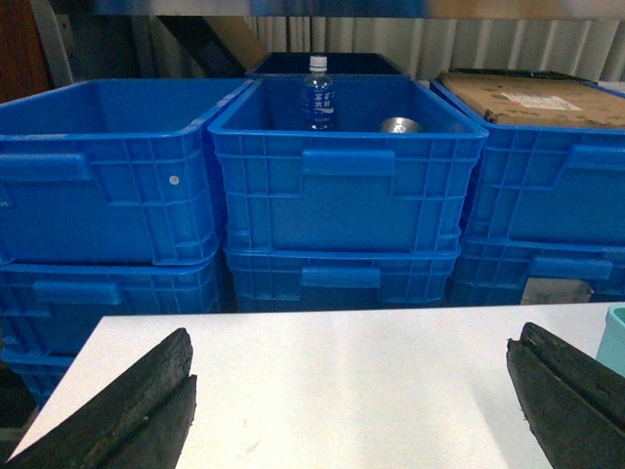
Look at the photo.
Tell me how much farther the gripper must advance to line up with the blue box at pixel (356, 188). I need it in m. 0.356 m
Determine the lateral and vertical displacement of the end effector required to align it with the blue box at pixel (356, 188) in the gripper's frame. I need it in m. right by 0.035 m, down by 0.108 m
